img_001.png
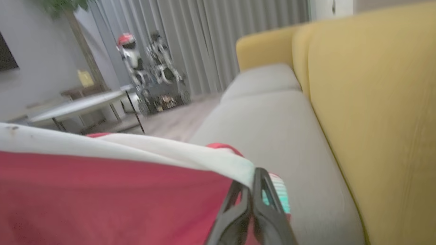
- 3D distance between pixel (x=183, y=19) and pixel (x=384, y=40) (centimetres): 349
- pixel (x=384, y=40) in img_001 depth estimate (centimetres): 38
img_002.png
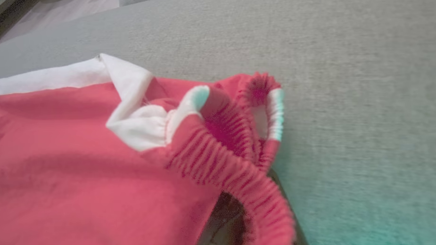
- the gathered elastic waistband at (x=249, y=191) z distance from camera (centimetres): 7
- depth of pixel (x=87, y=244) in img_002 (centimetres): 11
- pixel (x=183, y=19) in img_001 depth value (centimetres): 354
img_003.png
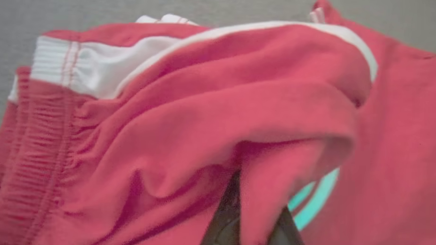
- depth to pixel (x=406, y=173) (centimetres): 15
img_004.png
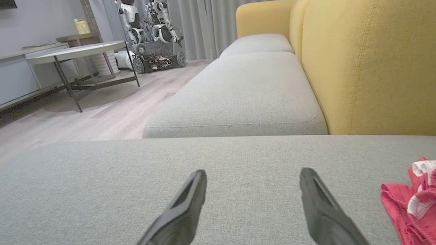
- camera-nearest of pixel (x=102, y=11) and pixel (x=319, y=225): pixel (x=319, y=225)
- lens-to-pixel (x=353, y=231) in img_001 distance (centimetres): 41
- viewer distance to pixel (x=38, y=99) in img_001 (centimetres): 271
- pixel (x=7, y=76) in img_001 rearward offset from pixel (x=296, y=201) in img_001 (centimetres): 201
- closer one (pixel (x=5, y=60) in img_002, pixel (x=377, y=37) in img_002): pixel (x=377, y=37) in img_002
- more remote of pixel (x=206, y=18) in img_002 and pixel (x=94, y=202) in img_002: pixel (x=206, y=18) in img_002
